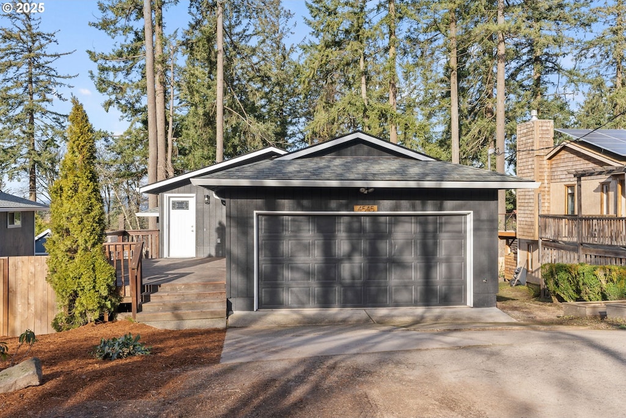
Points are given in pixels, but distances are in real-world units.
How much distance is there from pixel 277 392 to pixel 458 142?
69.1 ft

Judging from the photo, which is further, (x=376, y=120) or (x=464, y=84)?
(x=464, y=84)

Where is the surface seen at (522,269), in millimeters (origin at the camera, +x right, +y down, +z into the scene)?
(8650, 2506, 19859)

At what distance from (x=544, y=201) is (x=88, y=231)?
17296 mm

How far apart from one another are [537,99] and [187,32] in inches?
817

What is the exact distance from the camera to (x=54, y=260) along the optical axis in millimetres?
9062

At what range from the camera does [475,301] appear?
10539 mm

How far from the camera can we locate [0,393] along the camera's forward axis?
510 cm

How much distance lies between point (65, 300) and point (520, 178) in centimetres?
967

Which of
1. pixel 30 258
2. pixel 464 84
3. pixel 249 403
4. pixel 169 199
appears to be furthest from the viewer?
pixel 464 84

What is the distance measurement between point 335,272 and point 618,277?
6418 mm

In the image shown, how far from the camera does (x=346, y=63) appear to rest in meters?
24.9

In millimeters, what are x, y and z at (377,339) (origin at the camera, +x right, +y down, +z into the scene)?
(1081, 2187, 8078)

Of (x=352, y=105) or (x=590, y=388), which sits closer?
(x=590, y=388)

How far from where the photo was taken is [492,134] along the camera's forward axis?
28.0 meters

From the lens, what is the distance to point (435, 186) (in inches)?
398

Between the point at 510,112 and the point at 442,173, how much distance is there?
22.0 meters

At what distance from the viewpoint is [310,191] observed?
10297 mm

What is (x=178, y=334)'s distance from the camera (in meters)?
8.61

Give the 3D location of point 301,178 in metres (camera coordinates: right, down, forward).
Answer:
(-0.23, -0.63, 9.99)

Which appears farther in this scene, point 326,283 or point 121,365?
point 326,283

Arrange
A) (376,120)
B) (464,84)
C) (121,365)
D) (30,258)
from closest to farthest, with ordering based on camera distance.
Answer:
(121,365) < (30,258) < (376,120) < (464,84)

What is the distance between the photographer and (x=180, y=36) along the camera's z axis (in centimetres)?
2858
